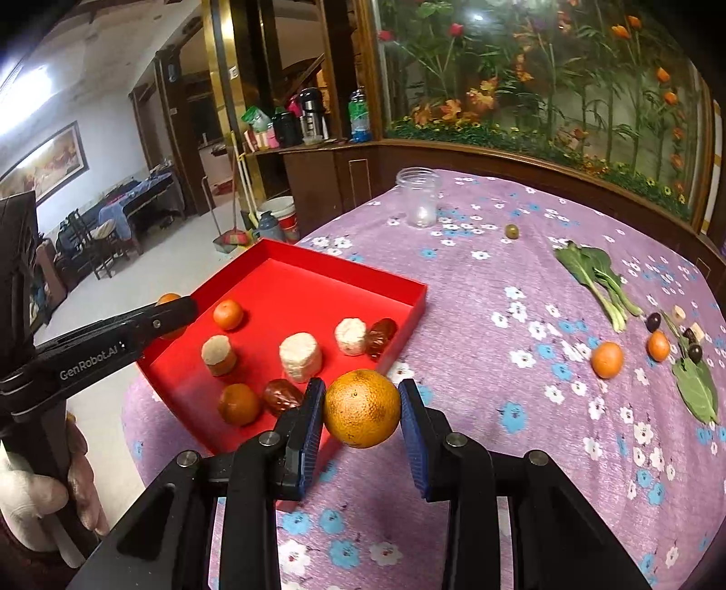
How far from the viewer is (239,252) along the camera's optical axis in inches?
82.34

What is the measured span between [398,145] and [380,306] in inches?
50.61

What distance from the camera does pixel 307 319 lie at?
29.1 cm

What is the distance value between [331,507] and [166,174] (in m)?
4.081

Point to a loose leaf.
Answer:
(697, 393)

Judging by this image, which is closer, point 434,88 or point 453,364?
point 453,364

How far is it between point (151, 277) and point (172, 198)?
65.64 inches

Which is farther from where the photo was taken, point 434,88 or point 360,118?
point 360,118

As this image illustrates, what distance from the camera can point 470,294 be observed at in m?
0.304

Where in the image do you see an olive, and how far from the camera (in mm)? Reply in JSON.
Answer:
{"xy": [512, 232], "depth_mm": 385}

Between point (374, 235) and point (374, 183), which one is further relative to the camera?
point (374, 183)

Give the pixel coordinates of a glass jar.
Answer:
(420, 198)

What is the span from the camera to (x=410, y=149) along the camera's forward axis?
1246 millimetres

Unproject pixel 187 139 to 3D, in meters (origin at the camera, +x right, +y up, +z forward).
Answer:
(-2.176, 2.204, 2.513)

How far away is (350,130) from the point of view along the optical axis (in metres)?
1.365

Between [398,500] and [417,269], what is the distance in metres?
0.271

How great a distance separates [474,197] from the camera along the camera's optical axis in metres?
0.518

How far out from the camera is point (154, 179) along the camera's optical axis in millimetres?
2567

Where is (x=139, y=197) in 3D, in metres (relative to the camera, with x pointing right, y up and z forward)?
(-2.627, 1.382, 2.346)

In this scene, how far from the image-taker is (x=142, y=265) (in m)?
2.354
